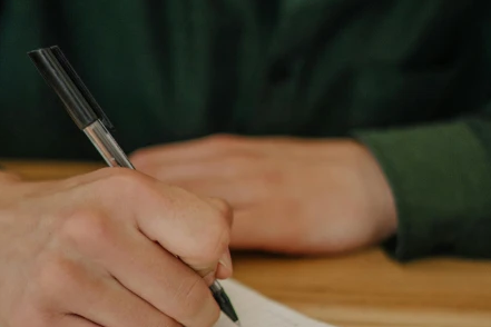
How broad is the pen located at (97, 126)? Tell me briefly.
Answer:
I'd say 0.4 in.
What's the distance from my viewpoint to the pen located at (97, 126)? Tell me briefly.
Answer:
Roughly 15.7 in from the viewpoint.
